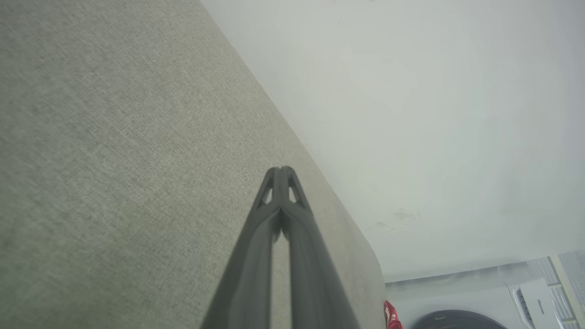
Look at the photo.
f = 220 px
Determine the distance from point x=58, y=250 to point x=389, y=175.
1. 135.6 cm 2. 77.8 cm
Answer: 2
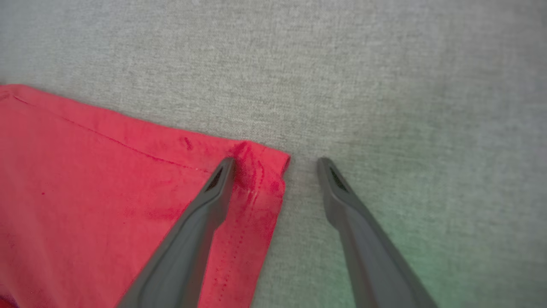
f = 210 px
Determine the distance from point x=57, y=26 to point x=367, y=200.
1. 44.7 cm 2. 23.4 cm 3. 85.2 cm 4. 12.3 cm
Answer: 2
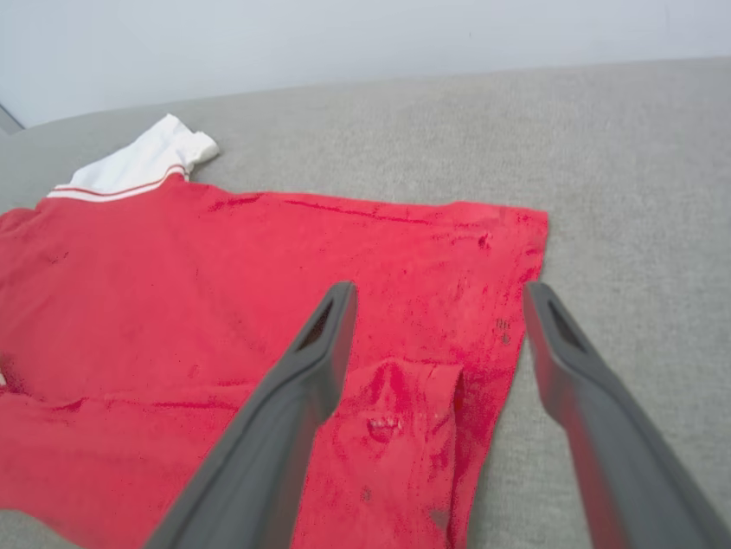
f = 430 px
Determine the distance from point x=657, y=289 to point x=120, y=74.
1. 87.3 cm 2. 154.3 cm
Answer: 1
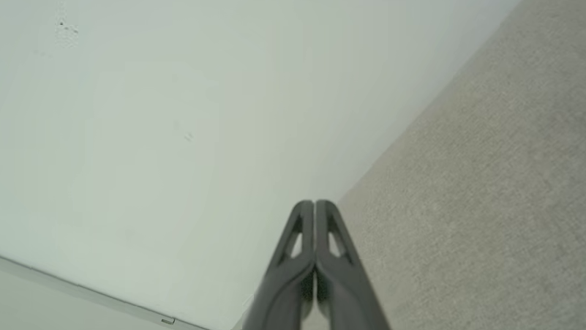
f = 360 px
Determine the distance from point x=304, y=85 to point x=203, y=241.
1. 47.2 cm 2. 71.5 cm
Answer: 1
